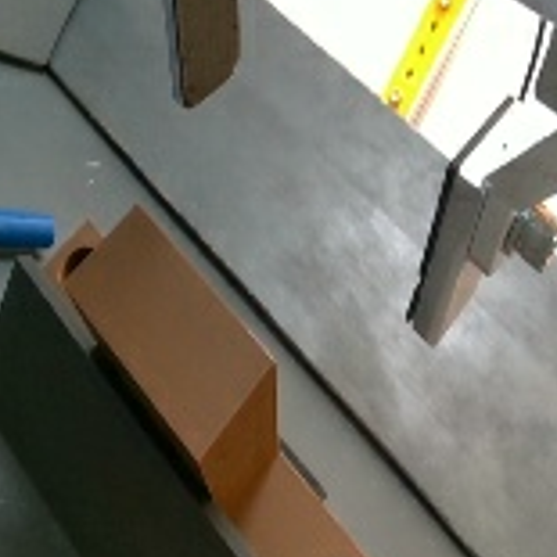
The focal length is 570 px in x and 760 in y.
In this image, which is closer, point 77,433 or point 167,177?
point 77,433

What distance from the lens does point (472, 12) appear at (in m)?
0.542

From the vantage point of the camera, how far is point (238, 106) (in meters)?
0.504

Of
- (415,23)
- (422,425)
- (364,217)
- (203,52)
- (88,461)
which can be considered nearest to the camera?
(203,52)

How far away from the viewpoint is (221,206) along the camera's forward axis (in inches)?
18.20

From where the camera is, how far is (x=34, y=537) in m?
0.192

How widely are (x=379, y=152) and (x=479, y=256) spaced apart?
0.391 meters

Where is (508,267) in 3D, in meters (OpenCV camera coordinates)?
(0.182, -0.006, 0.445)

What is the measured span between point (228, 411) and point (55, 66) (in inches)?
17.69

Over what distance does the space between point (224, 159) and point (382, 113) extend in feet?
0.473

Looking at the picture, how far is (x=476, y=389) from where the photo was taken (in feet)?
1.323

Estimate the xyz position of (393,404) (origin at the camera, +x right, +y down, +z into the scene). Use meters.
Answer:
(0.081, 0.067, 0.397)

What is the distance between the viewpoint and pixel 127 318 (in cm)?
16.3

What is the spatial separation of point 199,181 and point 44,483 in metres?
0.293

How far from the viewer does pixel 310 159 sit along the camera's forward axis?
48.2 centimetres

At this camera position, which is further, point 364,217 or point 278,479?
point 364,217

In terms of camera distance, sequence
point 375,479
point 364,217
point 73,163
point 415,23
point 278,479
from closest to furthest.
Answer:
1. point 278,479
2. point 375,479
3. point 73,163
4. point 364,217
5. point 415,23

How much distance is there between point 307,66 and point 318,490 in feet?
1.158

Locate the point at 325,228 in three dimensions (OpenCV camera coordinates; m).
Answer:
(0.038, -0.030, 0.455)

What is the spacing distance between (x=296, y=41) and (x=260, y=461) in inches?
15.70

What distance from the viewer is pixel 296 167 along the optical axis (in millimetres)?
479

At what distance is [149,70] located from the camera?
20.42 inches

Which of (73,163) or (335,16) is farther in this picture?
(335,16)
